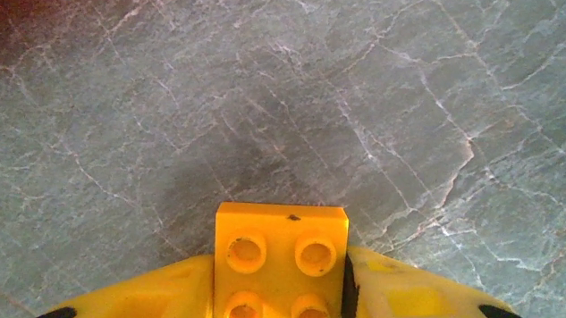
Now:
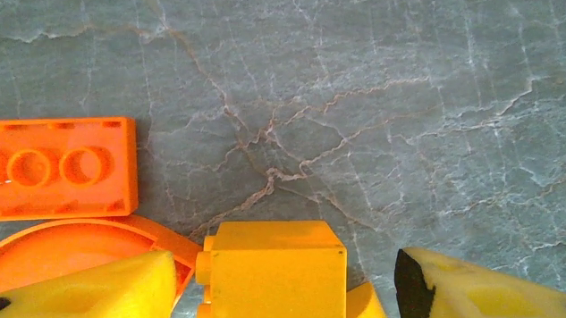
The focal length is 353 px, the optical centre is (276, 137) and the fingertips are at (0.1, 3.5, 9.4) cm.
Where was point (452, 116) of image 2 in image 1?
[375, 237]
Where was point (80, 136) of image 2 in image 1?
out of view
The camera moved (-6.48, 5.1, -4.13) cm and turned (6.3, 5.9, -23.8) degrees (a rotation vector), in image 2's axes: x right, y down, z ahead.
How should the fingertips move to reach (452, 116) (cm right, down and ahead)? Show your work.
In image 1: (375, 237)
Lens distortion: small
With the camera's turn undone = (375, 237) rotated by (-6.3, -5.9, 23.8) degrees = (284, 303)
Parallax in y = 303 - 116 = 187 px
Pixels from centre = 303 - 137 = 166 px
Depth = (focal length * move down - pixels from centre * move ahead) / parallax = (353 * 5.1 - 166 * (-4.13)) / 187 = (1800.3 - (-685.58)) / 187 = 2485.88 / 187 = 13.3 cm
Right of the camera = (x - centre x) * depth / focal length = (452 - 276) * 13.3 / 353 = 6.6 cm
Down from the camera = (y - centre y) * depth / focal length = (116 - 137) * 13.3 / 353 = -0.8 cm
From the fingertips = (right, down, depth) - fingertips = (6.6, -0.8, 13.3) - (0.1, 3.5, 9.4) = (6.5, -4.3, 3.9) cm
Would closing now pinch that exact spot? no
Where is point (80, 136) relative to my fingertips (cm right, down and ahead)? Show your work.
In image 1: out of view, so can't triangulate
Depth ≈ 11.3 cm
Right of the camera = (x - centre x) * depth / focal length = (80 - 276) * 11.3 / 353 = -6.3 cm
Down from the camera = (y - centre y) * depth / focal length = (136 - 137) * 11.3 / 353 = 0.0 cm
From the fingertips = (right, down, depth) - fingertips = (-6.3, 0.0, 11.3) - (0.1, 3.5, 9.4) = (-6.4, -3.5, 1.9) cm
Would closing now pinch that exact spot? no
